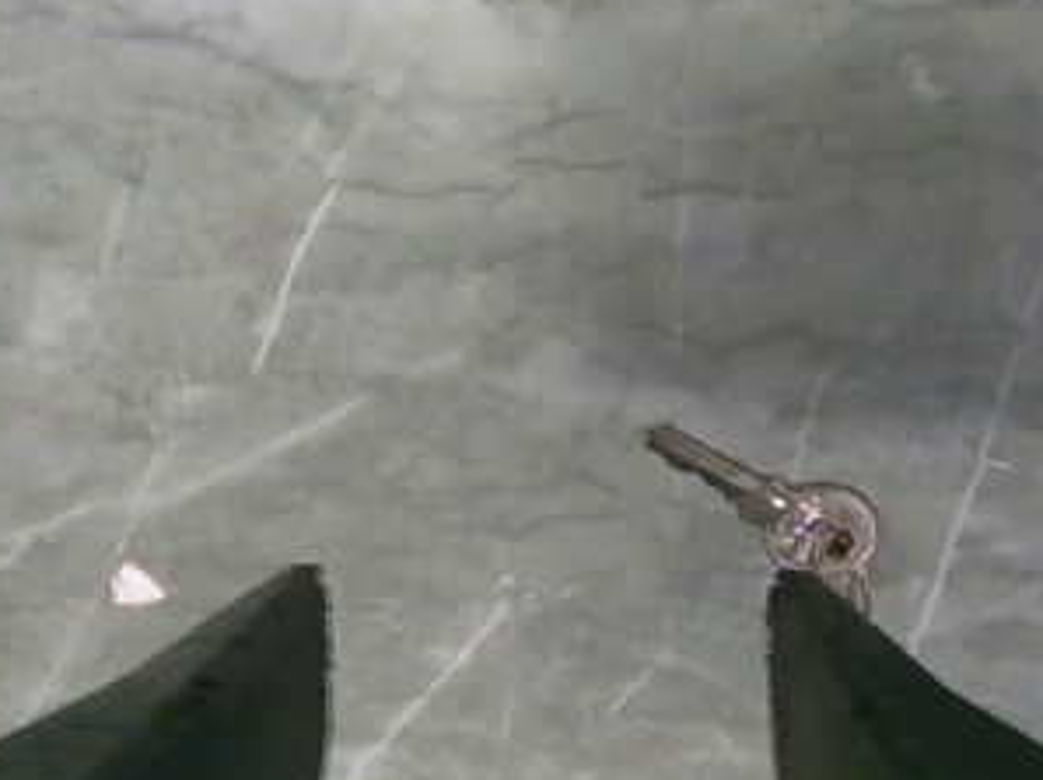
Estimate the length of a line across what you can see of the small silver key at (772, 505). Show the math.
Physical size ≈ 3.6 cm
Edges: (647, 440), (873, 558)
Apparent size = √((873 - 647)² + (558 - 440)²) = 255 px
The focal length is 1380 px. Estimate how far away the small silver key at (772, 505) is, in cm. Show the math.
Depth = focal length × physical size / apparent size = 1380 × 3.6 / 255 = 19.5 cm
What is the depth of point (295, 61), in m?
0.16
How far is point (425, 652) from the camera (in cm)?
21.3
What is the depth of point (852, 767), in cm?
9.6
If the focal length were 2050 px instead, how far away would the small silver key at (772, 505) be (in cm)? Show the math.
Depth = focal length × physical size / apparent size = 2050 × 3.6 / 255 = 28.9 cm
